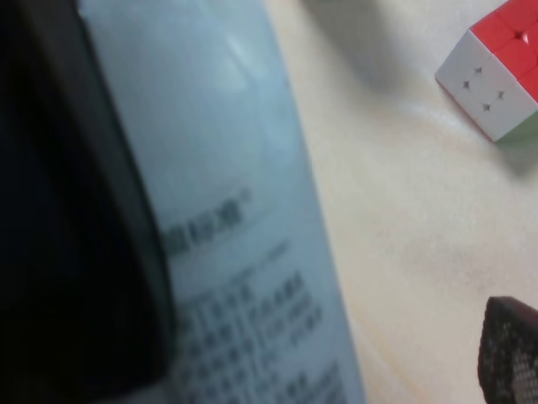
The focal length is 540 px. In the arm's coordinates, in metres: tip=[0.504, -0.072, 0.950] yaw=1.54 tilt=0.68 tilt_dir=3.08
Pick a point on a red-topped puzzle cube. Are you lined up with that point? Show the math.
Red-topped puzzle cube: at (489, 72)
Going straight down, the gripper lands at: (240, 340)
Offset right in the picture ≈ 0.138 m
Offset up in the picture ≈ 0.144 m
Picture right, in the arm's axes = (cos(yaw), sin(yaw)) = (cos(1.54), sin(1.54)) = (0.031, 1.000)
Picture up, in the arm's axes = (-sin(yaw), cos(yaw)) = (-1.000, 0.031)
Move = offset right * picture right + offset up * picture up = 0.138 * (0.031, 1.000) + 0.144 * (-1.000, 0.031) = (-0.140, 0.142) m
Goal = tip + move = (0.504, -0.072) + (-0.140, 0.142) = (0.364, 0.070) m
Distance to move = sqrt((-0.140)^2 + 0.142^2) = 0.199 m
Lined up (within 0.02 m)? 0.199 >= 0.02, so no
